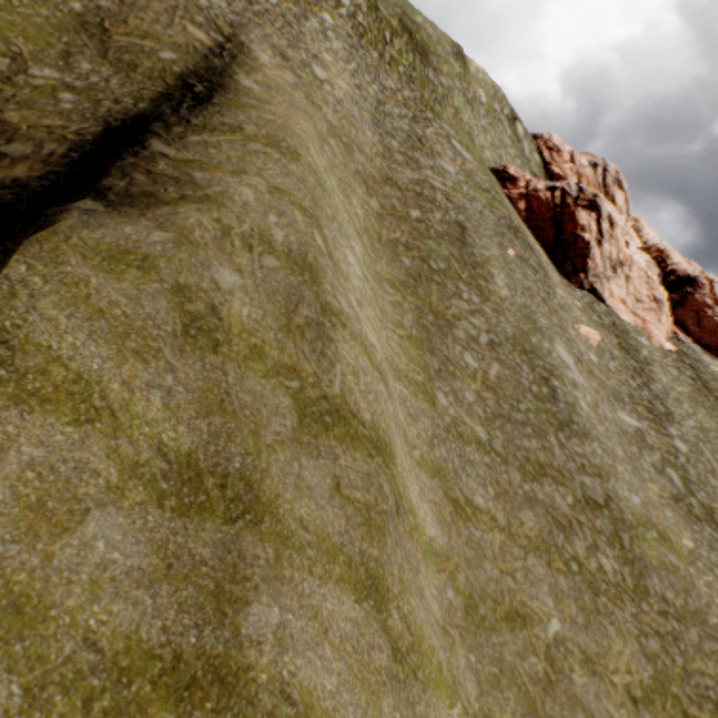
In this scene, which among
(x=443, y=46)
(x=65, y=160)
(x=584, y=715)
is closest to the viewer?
(x=584, y=715)

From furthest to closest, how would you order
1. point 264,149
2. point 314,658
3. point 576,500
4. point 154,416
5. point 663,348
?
point 663,348
point 576,500
point 264,149
point 154,416
point 314,658

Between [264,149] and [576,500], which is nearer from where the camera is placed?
[264,149]

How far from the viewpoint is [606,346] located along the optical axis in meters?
36.3

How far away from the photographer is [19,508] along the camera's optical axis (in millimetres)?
9425

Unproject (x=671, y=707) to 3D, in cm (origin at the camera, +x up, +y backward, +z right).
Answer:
(-1093, -1879, 987)

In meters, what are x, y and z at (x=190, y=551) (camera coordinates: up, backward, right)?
(-3.31, -10.76, -2.84)

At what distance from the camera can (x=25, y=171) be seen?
18.0 metres

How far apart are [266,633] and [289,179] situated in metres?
14.1

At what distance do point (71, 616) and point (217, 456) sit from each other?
3814mm

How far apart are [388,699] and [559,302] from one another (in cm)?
2879

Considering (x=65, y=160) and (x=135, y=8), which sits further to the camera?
(x=135, y=8)

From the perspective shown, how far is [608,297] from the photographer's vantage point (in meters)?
42.5

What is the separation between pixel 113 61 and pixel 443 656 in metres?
25.2

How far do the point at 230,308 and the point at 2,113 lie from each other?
13.1 m

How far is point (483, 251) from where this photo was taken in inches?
1303

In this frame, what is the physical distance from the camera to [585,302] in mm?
39944

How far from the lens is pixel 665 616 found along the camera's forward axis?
21.3m

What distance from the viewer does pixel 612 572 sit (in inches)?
846

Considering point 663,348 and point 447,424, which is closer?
point 447,424

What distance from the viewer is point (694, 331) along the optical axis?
150 ft

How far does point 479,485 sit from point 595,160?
57.4m

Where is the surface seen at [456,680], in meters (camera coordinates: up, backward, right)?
(-7.46, -14.21, 2.33)
